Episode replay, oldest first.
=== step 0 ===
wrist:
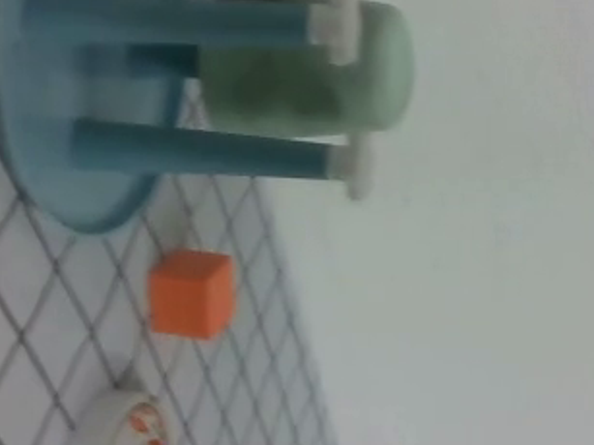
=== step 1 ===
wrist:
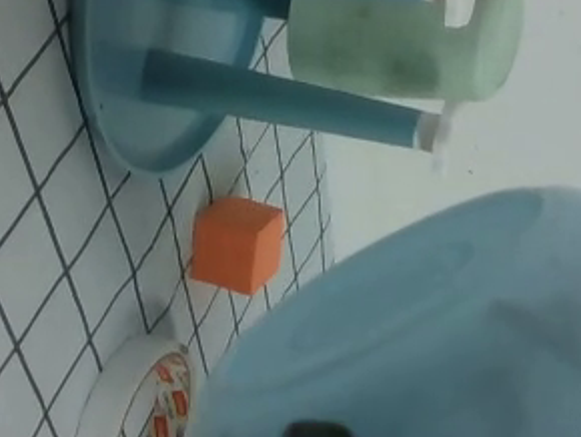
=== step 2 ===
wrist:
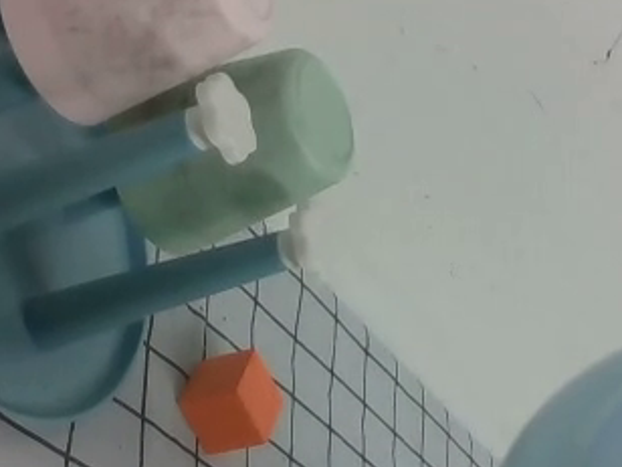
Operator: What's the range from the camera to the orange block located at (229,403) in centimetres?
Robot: 61.6 centimetres
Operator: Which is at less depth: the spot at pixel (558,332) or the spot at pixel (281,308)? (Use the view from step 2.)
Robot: the spot at pixel (281,308)
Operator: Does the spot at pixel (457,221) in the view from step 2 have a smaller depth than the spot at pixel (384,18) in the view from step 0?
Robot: nope
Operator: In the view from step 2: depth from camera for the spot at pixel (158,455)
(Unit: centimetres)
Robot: 59.7 centimetres
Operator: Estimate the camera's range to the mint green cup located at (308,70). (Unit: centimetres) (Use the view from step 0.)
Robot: 52.9 centimetres
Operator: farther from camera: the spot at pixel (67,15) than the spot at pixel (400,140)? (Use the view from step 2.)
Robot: nope
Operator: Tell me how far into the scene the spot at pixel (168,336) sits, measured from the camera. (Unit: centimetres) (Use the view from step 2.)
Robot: 64.2 centimetres
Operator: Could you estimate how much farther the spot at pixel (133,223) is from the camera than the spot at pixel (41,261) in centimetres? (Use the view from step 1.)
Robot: 7.6 centimetres
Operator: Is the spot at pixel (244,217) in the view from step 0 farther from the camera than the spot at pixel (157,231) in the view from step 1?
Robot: yep
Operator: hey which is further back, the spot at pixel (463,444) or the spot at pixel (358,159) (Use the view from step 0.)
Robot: the spot at pixel (463,444)
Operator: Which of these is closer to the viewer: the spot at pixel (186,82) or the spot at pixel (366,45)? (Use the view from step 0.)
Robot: the spot at pixel (366,45)
